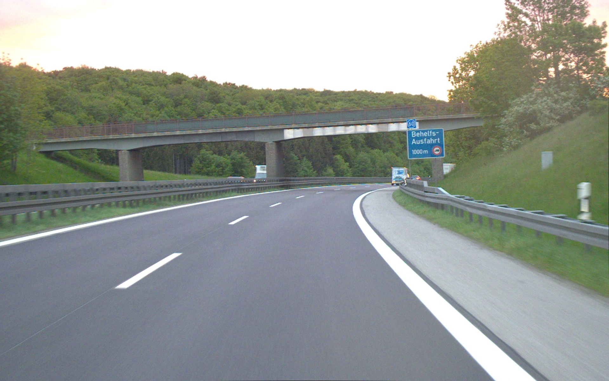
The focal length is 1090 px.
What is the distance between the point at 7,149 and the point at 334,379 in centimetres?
7062

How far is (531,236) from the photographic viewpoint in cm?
2142

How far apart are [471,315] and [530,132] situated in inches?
2428

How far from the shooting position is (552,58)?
233ft

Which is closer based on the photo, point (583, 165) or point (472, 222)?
point (472, 222)

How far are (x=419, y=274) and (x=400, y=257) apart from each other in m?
2.84

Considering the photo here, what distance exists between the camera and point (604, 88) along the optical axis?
225 feet

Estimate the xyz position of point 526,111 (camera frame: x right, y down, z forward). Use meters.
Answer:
(14.46, -4.82, 70.14)

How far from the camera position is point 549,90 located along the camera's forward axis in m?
69.8

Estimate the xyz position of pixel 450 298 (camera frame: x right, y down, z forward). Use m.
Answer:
(1.80, 1.35, 13.20)

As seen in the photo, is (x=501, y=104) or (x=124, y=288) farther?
(x=501, y=104)

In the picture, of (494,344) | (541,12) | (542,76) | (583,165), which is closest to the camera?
(494,344)

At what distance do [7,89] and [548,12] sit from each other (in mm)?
37544

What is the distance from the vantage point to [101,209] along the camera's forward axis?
3660cm

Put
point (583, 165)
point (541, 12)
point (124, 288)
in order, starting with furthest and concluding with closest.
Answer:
point (541, 12) → point (583, 165) → point (124, 288)

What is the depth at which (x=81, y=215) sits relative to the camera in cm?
3272

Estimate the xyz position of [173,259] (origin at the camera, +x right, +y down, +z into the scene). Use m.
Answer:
(-2.19, 1.22, 18.50)

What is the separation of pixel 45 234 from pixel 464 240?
9420mm

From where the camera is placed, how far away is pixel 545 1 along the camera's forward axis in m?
70.6

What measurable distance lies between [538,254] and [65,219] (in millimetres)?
16121

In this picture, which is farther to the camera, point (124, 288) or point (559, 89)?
point (559, 89)

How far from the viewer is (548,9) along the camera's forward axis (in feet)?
234

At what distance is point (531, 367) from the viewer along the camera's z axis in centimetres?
862
